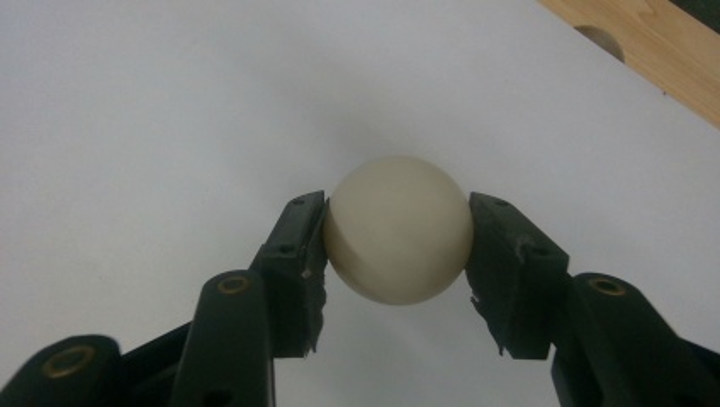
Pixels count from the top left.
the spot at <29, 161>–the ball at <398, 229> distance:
0.214 m
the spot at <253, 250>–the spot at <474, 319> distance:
0.123 m
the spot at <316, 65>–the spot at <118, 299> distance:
0.167 m
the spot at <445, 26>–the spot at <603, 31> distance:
0.130 m
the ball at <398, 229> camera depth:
0.088 m
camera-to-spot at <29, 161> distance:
0.194 m
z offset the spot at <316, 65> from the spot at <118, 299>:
0.040 m
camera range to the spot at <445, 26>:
0.237 m
